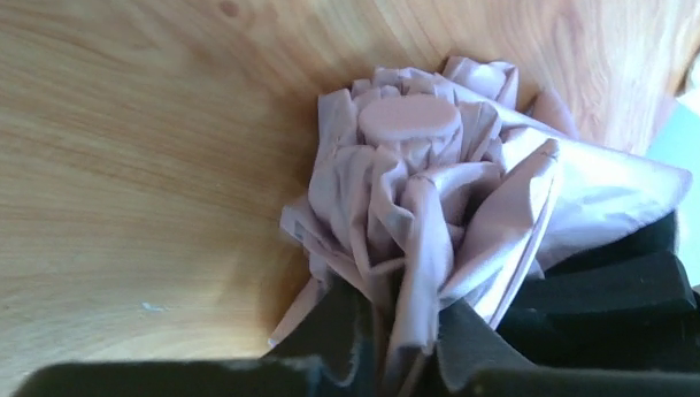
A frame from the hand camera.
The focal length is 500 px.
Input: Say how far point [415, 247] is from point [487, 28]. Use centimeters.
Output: About 10.2 cm, straight-line.
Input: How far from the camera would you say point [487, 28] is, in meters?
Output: Estimated at 0.170 m.
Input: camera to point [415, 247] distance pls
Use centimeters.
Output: It's about 10.4 cm away.
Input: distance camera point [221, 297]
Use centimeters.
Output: Approximately 14.6 cm.
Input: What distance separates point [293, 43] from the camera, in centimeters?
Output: 11.4 cm, roughly.
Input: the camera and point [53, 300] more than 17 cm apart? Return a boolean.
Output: false
